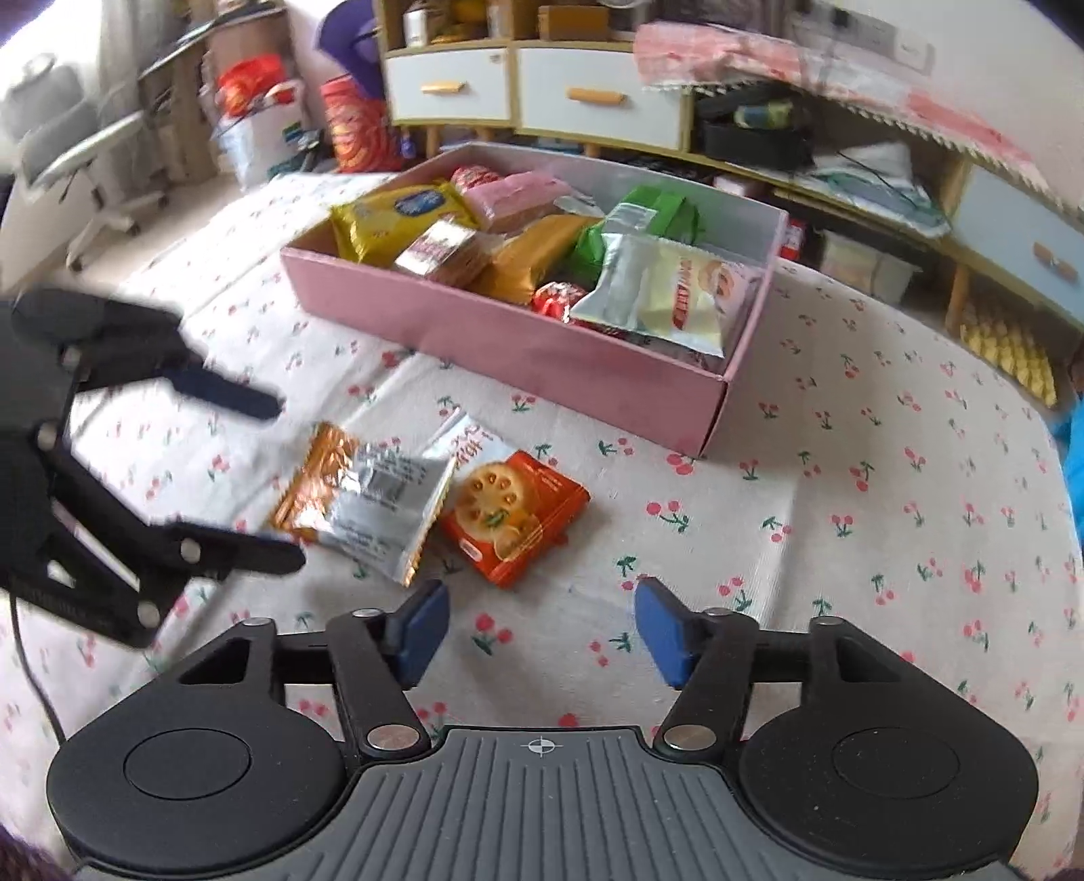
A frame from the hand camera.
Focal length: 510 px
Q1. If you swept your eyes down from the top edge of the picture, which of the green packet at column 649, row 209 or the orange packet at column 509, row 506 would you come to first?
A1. The green packet

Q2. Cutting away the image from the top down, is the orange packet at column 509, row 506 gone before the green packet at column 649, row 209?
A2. No

